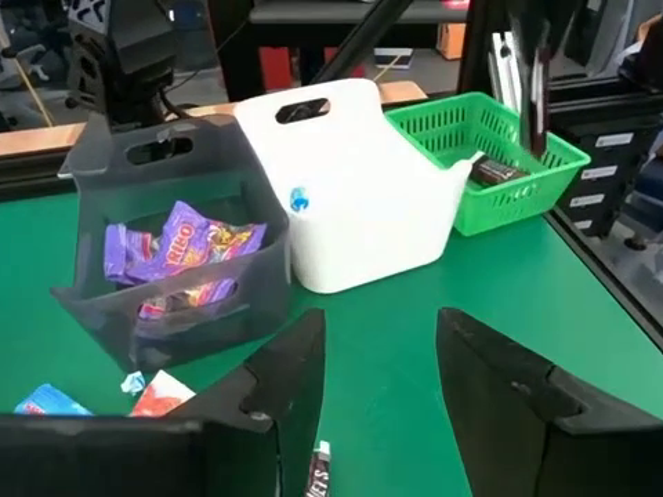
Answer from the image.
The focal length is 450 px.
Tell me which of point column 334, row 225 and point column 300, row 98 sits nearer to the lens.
Looks like point column 334, row 225.
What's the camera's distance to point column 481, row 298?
It's 12.8 inches away.
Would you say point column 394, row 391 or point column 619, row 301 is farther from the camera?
Point column 619, row 301 is deeper.
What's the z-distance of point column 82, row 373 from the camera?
The camera is 11.5 inches from point column 82, row 373.
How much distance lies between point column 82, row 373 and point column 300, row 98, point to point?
~11.7 inches
